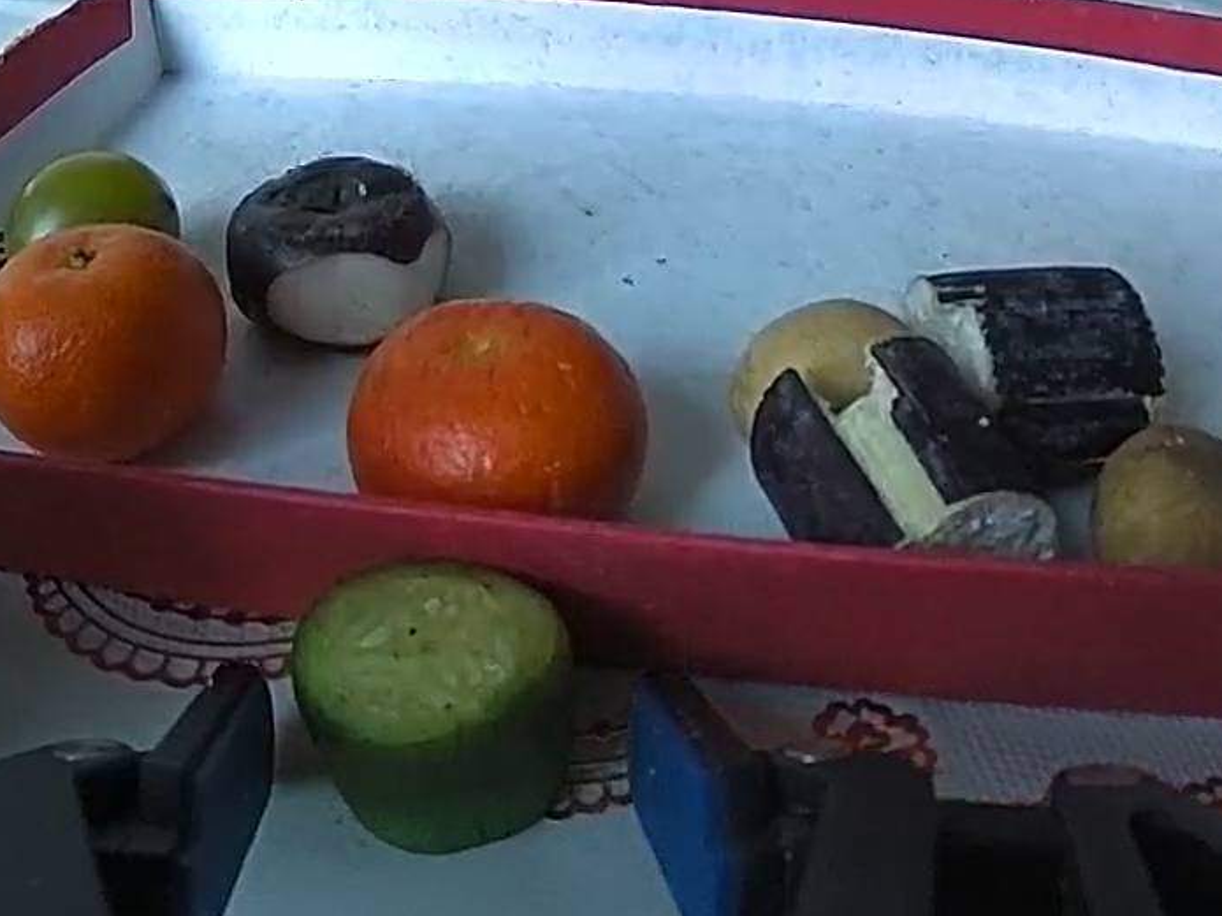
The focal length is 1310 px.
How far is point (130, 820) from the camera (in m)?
0.09
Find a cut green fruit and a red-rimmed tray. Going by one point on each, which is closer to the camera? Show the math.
Cut green fruit: at (433, 676), depth ≈ 14.6 cm
Red-rimmed tray: at (677, 152), depth ≈ 29.6 cm
Compare the depths: 14.6 < 29.6
Answer: cut green fruit
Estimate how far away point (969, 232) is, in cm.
26.1
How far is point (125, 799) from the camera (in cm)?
9.4
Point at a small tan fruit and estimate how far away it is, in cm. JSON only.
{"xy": [1175, 501], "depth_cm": 16.2}
